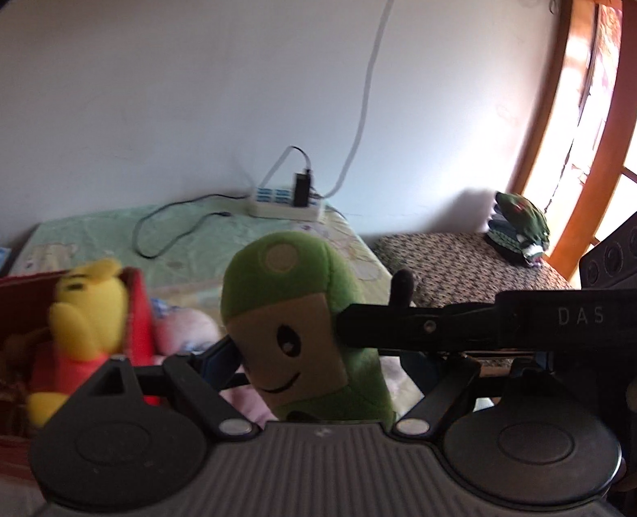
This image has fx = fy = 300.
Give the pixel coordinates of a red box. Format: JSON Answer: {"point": [134, 304]}
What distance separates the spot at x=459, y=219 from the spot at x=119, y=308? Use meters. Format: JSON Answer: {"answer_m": 1.164}
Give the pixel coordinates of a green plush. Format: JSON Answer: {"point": [299, 320]}
